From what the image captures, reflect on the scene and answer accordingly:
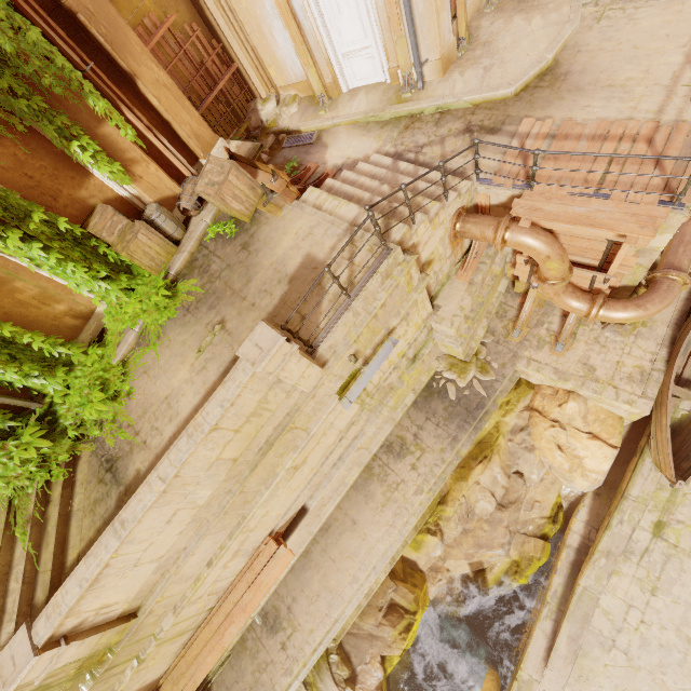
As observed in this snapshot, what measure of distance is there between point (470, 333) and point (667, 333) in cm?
441

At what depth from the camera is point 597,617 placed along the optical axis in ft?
27.2

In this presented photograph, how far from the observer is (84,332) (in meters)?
7.92

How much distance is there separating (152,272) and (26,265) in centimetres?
213

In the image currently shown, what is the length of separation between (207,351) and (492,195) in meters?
6.72

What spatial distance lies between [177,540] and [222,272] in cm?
513

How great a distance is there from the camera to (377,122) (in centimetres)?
909

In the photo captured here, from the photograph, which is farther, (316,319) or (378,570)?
(378,570)

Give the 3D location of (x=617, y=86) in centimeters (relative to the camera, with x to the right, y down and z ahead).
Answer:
(543, -517, 691)

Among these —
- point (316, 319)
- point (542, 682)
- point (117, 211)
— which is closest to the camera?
point (316, 319)

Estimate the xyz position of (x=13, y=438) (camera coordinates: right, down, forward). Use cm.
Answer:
(-670, 189, 698)

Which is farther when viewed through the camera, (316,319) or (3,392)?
(3,392)

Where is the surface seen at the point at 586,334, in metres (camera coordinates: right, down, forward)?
(5.99, -0.28, 8.57)

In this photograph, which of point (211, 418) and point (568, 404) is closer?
point (211, 418)

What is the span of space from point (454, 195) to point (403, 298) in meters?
2.28

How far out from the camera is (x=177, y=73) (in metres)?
8.84

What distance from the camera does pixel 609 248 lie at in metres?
6.92

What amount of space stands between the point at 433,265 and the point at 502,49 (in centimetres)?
552

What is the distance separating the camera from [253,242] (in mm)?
7484

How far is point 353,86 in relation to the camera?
9.74m

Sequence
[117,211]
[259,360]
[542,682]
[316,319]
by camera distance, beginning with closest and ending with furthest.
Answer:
[259,360], [316,319], [117,211], [542,682]

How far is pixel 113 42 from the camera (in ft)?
20.8

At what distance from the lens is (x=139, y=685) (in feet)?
23.4
